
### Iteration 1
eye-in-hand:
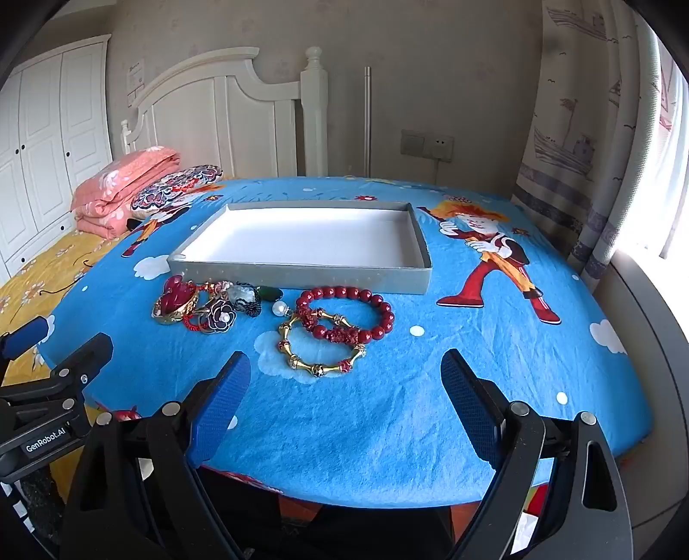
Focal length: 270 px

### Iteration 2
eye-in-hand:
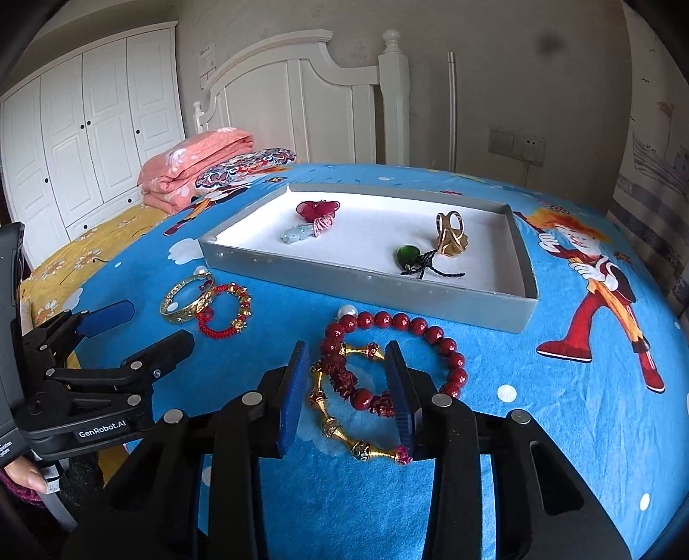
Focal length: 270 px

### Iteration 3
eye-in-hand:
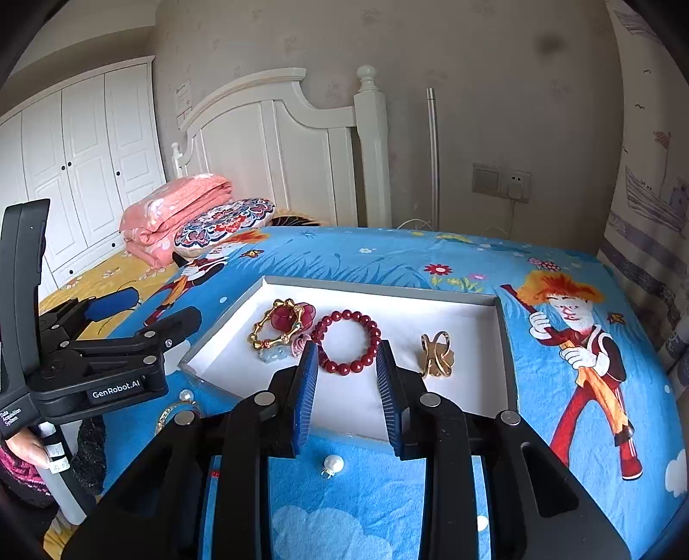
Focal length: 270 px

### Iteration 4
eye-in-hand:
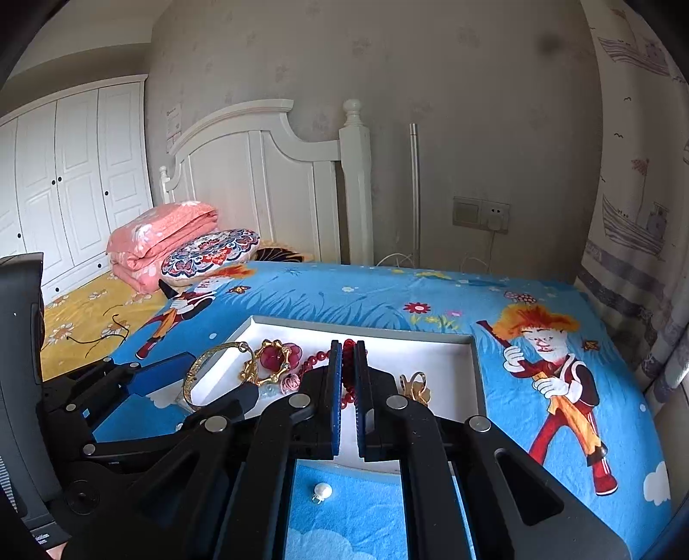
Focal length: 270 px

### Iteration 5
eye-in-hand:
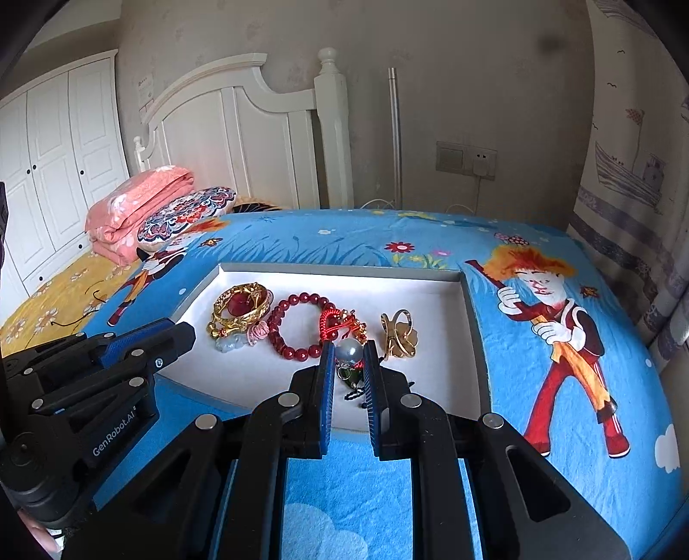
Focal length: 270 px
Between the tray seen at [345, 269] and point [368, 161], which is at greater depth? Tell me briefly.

Farther: point [368, 161]

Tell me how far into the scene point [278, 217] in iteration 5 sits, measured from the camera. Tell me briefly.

Close to 19.0 in.

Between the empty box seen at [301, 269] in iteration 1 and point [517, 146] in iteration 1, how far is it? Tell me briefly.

~33.2 in

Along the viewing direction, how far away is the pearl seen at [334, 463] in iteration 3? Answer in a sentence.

The depth is 6.1 in.

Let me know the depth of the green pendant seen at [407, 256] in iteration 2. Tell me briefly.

Approximately 8.8 in.

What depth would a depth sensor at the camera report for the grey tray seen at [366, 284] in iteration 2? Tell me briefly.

7.1 in, roughly.

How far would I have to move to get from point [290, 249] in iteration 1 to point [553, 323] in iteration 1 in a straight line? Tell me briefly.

12.8 in

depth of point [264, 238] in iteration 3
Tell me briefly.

Depth: 20.6 in.

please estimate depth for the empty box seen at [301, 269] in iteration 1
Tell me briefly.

Around 9.9 in.

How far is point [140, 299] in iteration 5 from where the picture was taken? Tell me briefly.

12.8 in from the camera.

